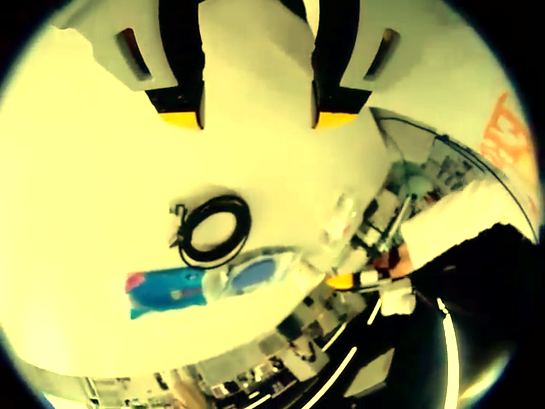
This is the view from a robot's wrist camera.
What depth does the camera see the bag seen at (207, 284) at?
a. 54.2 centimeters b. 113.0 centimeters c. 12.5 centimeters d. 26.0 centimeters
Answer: d
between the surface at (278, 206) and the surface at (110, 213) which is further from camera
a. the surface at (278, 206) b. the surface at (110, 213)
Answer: a
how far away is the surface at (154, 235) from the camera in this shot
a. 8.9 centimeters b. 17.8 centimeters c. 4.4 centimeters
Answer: b
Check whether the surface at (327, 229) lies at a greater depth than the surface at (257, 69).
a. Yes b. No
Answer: a
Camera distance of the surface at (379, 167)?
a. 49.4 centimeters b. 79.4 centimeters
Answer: a
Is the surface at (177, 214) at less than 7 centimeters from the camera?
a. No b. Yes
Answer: a
